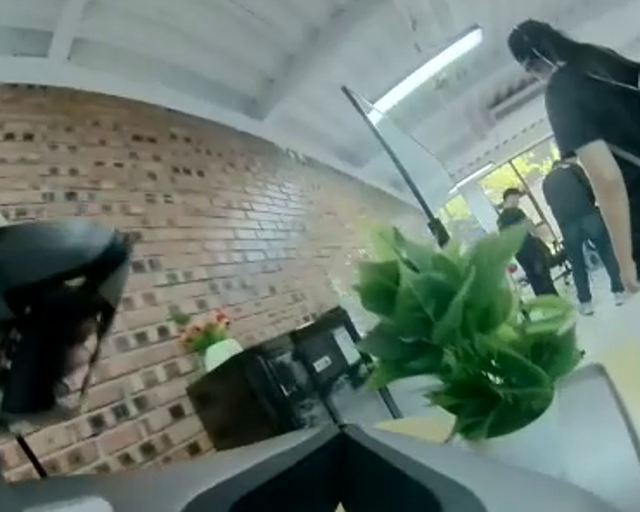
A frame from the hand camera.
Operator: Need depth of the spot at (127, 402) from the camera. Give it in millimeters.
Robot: Maybe 574 mm.
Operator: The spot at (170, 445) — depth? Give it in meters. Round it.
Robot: It's about 0.58 m away.
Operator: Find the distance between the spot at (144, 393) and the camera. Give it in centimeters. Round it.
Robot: 62 cm or so.
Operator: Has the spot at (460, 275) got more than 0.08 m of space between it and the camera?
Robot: Yes.
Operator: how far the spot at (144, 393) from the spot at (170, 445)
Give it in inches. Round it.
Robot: My estimate is 7 in.
